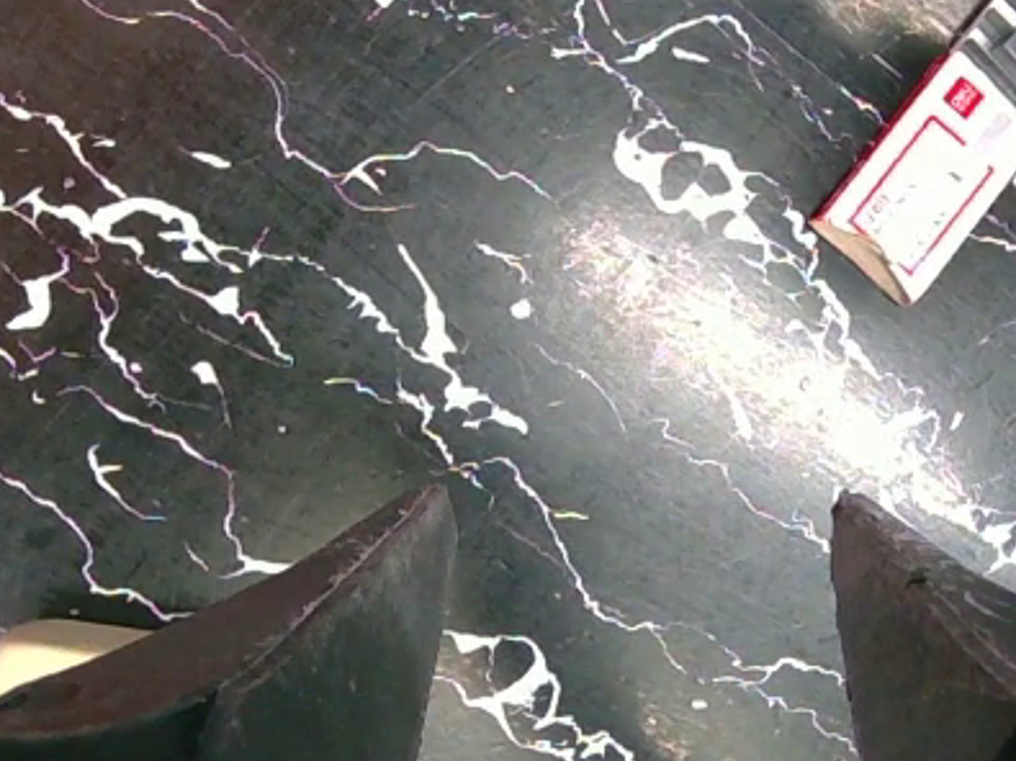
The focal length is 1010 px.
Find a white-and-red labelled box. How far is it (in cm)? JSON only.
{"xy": [898, 217], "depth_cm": 30.2}
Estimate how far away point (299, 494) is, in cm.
28.7
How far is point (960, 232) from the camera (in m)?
0.305
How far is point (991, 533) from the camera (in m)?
0.325
